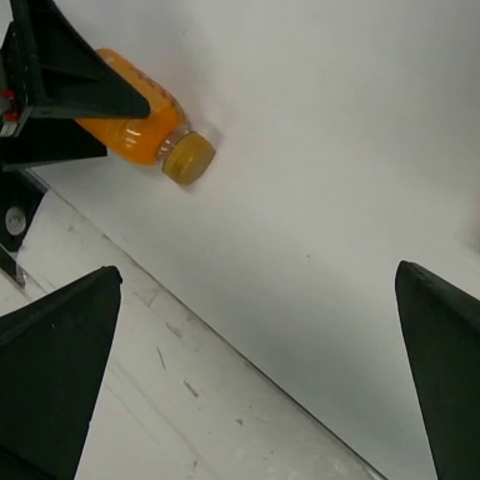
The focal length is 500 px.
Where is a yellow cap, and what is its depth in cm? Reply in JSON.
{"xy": [190, 156], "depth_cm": 36.7}
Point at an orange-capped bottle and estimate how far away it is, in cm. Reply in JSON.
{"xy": [160, 140], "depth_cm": 36.0}
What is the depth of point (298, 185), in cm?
36.0
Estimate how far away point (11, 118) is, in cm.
29.0
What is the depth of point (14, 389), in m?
0.09
